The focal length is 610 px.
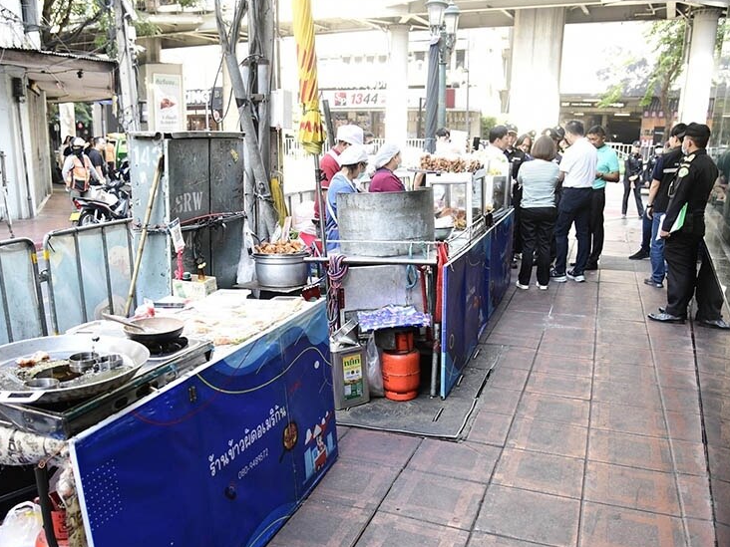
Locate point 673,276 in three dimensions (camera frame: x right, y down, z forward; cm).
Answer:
(328, 3, 666)

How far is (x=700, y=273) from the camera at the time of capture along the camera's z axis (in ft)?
22.0

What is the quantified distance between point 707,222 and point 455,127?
35.7m

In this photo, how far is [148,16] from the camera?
24171 mm

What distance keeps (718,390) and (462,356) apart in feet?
6.79

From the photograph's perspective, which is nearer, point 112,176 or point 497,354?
point 497,354

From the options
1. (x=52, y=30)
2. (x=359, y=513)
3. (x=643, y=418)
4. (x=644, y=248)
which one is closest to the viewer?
(x=359, y=513)

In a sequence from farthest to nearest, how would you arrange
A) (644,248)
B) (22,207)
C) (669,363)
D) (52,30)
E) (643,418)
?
(52,30)
(22,207)
(644,248)
(669,363)
(643,418)

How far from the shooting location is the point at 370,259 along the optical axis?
4865 millimetres

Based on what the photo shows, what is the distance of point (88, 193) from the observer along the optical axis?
44.2 ft

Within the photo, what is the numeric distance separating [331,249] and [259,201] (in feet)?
4.82

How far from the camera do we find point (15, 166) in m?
14.2

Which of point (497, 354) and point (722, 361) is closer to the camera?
point (722, 361)

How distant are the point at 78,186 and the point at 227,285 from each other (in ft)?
37.8

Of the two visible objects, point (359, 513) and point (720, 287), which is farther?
point (720, 287)

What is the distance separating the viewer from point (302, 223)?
25.0 feet

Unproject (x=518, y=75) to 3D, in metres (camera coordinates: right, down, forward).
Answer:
(5.46, -7.09, 22.22)

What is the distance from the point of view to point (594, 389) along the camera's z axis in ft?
17.1

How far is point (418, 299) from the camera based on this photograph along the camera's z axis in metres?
4.98

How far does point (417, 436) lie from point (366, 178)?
11.5 ft

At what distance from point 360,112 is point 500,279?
108 ft

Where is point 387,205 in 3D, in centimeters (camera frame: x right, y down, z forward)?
(17, -53, 481)

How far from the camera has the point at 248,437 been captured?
2.94m
